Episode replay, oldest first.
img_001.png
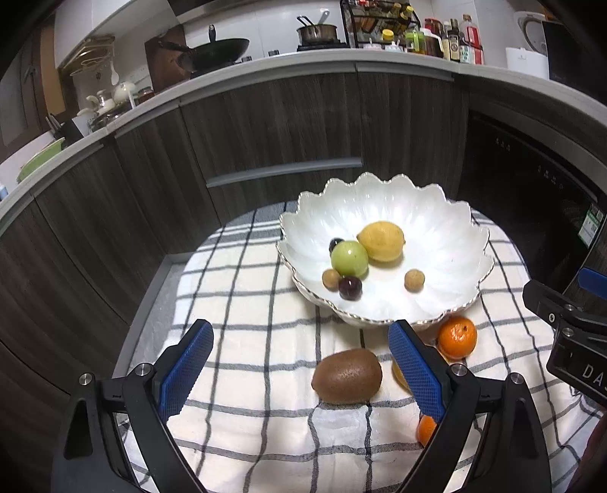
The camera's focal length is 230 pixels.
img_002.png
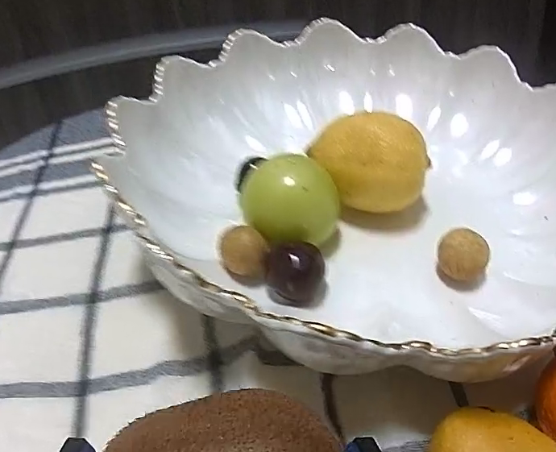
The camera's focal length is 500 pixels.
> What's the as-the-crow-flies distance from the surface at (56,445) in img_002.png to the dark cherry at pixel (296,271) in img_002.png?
Somewhere around 0.13 m.
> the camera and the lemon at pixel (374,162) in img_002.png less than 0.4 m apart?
Yes
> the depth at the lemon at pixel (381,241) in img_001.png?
It's roughly 0.28 m from the lens.
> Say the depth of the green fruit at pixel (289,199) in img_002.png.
0.23 m, roughly.
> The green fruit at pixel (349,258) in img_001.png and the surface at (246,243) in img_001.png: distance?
roughly 0.20 m
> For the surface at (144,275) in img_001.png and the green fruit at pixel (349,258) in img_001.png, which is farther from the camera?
The surface at (144,275) in img_001.png is further.
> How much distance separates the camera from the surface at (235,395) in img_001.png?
Close to 0.21 m.
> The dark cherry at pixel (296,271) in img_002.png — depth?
That's 0.22 m.
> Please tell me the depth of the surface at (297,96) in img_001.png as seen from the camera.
0.61 m or so.
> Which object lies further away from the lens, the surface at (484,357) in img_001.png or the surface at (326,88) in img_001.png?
Farther: the surface at (326,88) in img_001.png
